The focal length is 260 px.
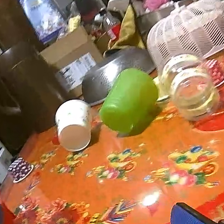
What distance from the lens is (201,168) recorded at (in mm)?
228

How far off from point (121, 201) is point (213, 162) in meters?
0.098

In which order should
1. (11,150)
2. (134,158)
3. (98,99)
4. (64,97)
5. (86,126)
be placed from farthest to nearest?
(11,150) > (64,97) > (98,99) > (86,126) > (134,158)

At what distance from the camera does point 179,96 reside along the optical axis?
28.8cm

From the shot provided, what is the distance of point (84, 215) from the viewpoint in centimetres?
26.2

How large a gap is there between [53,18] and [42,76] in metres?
0.576

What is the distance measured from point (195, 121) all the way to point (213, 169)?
9.7cm

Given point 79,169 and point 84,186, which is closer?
point 84,186

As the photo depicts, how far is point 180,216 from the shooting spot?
4.54 inches

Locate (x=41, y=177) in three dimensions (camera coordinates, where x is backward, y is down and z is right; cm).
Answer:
(-42.2, 10.9, -11.8)

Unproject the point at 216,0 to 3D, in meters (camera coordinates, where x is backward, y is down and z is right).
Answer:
(-0.484, -0.235, 0.220)

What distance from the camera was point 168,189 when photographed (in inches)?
9.00

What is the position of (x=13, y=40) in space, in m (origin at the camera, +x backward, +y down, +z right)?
(-1.219, -0.366, -0.479)

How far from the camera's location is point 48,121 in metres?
0.707

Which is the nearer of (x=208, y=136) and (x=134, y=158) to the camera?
(x=208, y=136)

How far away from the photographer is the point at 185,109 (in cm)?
28.9

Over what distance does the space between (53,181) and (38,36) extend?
3.097 feet

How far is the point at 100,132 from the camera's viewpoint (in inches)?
17.87

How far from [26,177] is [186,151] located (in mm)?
321

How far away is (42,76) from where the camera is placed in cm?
69.8

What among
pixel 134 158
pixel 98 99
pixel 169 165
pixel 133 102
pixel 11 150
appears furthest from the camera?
pixel 11 150

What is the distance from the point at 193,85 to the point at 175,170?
95mm
